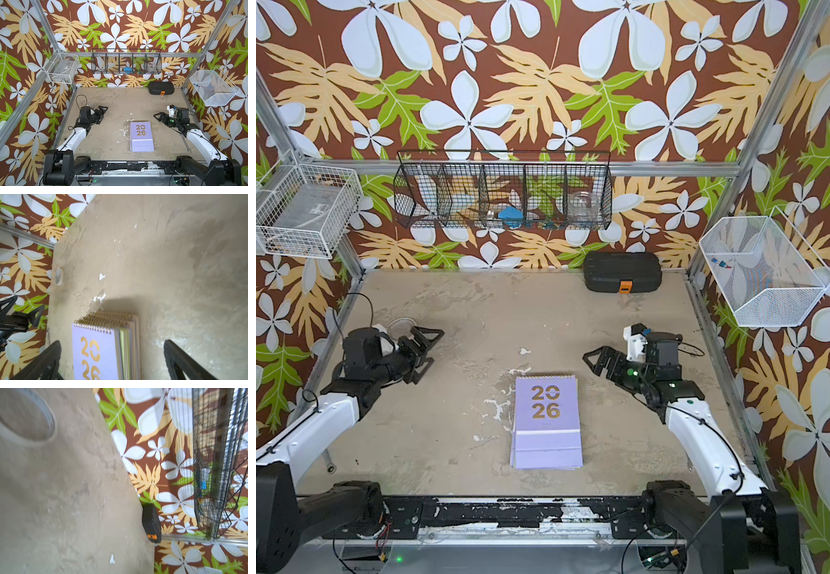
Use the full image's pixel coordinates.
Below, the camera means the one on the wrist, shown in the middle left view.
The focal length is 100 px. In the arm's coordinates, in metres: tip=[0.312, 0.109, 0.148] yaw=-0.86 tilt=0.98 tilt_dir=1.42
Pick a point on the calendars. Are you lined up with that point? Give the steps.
Calendars: at (97, 351)
Where the gripper would land if it went straight down: (165, 329)
Error right in the image: about -0.101 m
Error up in the image: about -0.041 m
Image right, in the arm's axes = (cos(yaw), sin(yaw)) = (cos(-0.86), sin(-0.86)) = (0.652, -0.758)
Image up, in the arm's axes = (-sin(yaw), cos(yaw)) = (0.758, 0.652)
Move = error right * image right + error up * image up = -0.101 * (0.652, -0.758) + (-0.041) * (0.758, 0.652) = (-0.097, 0.050) m
Goal = tip + move = (0.312, 0.109) + (-0.097, 0.050) = (0.215, 0.159) m
Length of the move = sqrt((-0.097)^2 + 0.050^2) = 0.109 m
Lined up (within 0.02 m)? 0.109 >= 0.02, so no
